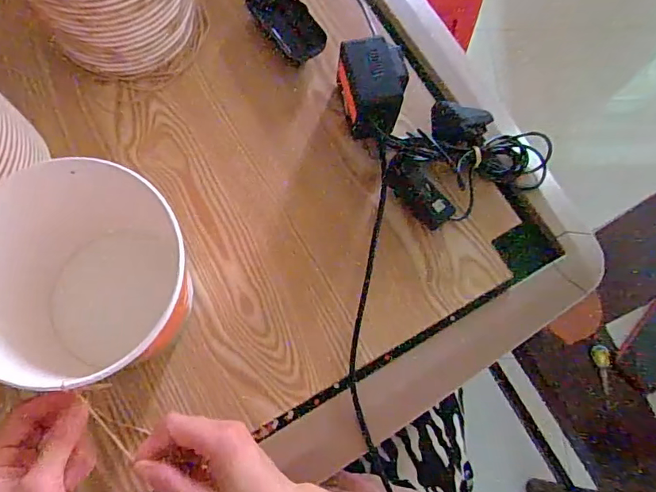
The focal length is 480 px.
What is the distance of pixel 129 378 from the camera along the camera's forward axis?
0.430 meters

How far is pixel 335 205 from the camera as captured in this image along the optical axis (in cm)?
49.4

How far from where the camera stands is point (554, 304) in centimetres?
52.5

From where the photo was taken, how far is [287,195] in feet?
1.640

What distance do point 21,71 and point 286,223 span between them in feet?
1.068

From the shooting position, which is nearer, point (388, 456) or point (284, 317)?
point (284, 317)

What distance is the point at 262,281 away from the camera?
47.3cm

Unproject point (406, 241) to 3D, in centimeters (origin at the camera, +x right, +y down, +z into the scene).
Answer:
(7.9, -0.4, 48.9)

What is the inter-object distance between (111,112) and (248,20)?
0.187m

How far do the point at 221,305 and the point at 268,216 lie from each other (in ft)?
0.336

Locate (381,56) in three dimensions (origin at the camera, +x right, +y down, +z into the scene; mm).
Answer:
(52, -185, 470)

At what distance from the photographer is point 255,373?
450 mm

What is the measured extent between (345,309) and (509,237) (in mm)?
199

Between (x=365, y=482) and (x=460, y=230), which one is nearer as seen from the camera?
(x=460, y=230)

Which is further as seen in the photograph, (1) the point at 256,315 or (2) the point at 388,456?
(2) the point at 388,456

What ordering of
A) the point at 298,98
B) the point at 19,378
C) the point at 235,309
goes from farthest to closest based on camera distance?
1. the point at 298,98
2. the point at 235,309
3. the point at 19,378

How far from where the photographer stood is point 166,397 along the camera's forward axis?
434 millimetres

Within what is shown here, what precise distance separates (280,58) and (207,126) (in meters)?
0.116

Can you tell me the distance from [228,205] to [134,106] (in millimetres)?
153

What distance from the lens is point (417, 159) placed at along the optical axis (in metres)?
0.489

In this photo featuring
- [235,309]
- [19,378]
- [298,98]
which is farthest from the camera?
[298,98]

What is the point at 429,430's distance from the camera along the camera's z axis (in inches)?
23.56

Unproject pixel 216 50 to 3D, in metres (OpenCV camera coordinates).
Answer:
(-0.126, -0.222, 0.538)
